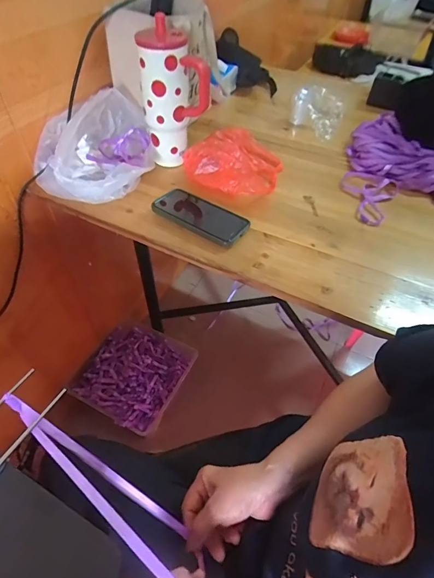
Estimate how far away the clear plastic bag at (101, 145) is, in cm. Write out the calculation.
Edge pixels: (34, 160), (154, 161)
Real size ~ 21.9 cm
Size in the image = sqrt((154 - 34)**2 + (161 - 160)**2) = 120 px
Focal length ~ 350 px
Depth = focal length * real size / size in the image = 350 * 21.9 / 120 = 63.9 cm
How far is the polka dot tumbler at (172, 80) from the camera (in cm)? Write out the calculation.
Edge pixels: (158, 12), (179, 166)
Real size ~ 27.9 cm
Size in the image = sqrt((179 - 158)**2 + (166 - 12)**2) = 155 px
Depth = focal length * real size / size in the image = 350 * 27.9 / 155 = 63.0 cm
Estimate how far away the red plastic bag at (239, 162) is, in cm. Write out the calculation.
Edge pixels: (183, 162), (281, 162)
Real size ~ 19.3 cm
Size in the image = 281 - 183 = 98 px
Depth = focal length * real size / size in the image = 350 * 19.3 / 98 = 68.9 cm
